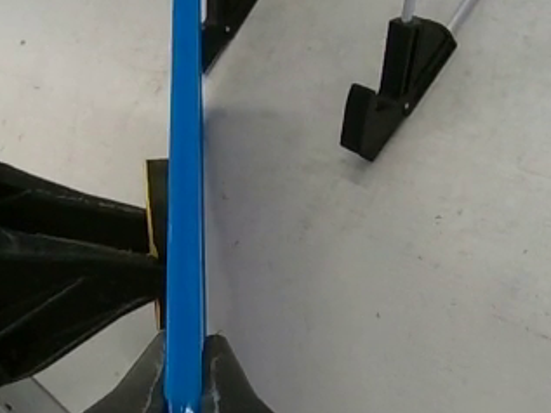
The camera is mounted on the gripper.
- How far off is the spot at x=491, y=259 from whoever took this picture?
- 29.7 cm
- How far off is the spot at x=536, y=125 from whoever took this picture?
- 31.2 cm
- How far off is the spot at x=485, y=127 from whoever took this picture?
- 32.4 cm
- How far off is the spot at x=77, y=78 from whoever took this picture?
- 52.2 cm
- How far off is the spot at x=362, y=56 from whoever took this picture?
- 38.1 cm
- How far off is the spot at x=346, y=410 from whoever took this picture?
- 30.2 cm
